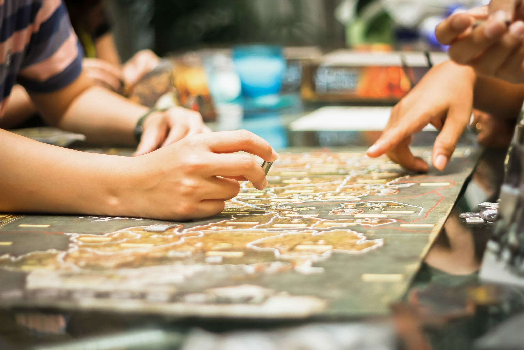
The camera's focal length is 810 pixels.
[INFO] depth at the wristband: 1016 millimeters
[INFO] deeper of the blue glass tumbler and the point at 504,9: the blue glass tumbler
[INFO] depth reading for the point at 333,281: 578 millimeters
